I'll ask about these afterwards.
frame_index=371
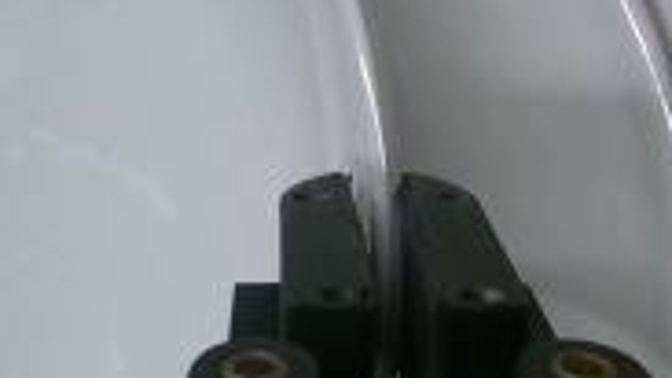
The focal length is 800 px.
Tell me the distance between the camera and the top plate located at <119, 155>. about 19.0 cm
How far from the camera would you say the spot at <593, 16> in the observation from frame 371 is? about 11.8 cm
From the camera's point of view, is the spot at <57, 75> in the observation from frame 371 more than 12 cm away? yes
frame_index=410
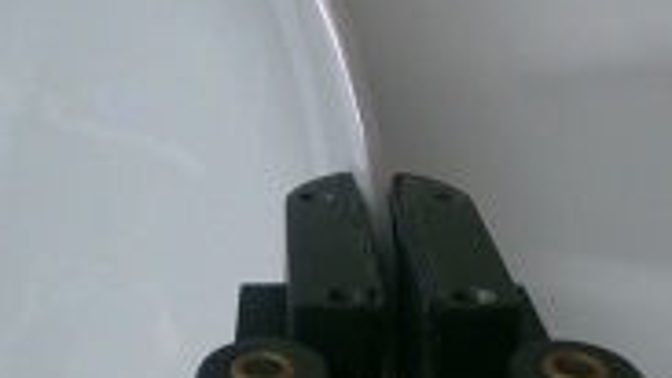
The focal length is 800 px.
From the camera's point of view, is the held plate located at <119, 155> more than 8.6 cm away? yes
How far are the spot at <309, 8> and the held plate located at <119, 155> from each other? about 10.5 cm
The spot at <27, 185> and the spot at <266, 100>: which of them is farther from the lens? the spot at <27, 185>
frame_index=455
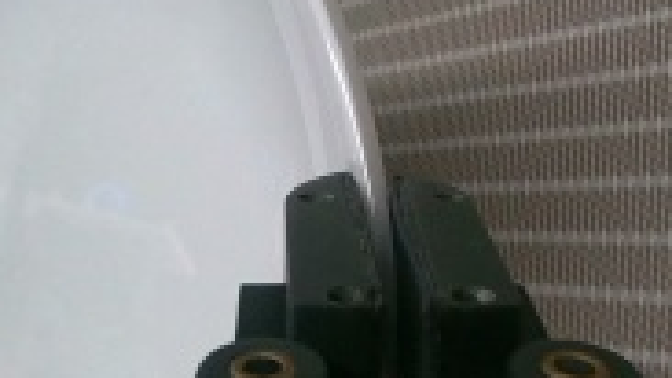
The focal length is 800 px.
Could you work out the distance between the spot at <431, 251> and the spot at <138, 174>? about 12.8 cm
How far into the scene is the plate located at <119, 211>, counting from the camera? about 20.2 cm
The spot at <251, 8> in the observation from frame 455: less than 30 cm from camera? yes
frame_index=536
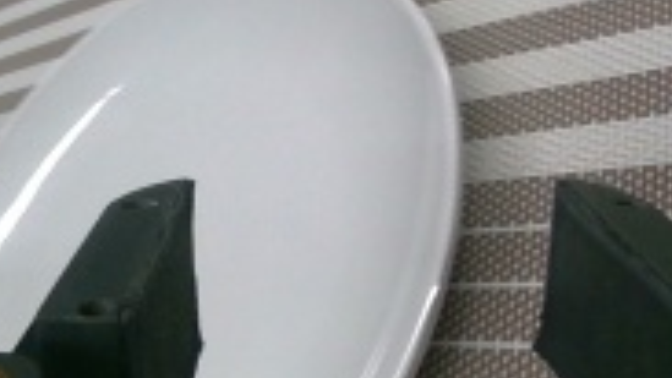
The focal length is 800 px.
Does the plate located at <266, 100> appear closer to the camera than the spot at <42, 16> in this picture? yes
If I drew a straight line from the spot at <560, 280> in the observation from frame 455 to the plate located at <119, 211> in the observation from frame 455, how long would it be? about 11.1 cm
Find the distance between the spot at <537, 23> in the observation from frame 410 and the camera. about 14.0 cm
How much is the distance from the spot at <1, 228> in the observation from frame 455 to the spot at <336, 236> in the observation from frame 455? about 17.3 cm
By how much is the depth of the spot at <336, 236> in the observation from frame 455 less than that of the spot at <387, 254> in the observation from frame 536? 8.8 cm
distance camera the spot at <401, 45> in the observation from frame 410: about 16.3 cm
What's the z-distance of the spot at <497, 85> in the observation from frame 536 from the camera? about 19.1 cm
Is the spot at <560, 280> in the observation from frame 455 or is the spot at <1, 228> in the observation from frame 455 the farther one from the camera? the spot at <1, 228> in the observation from frame 455
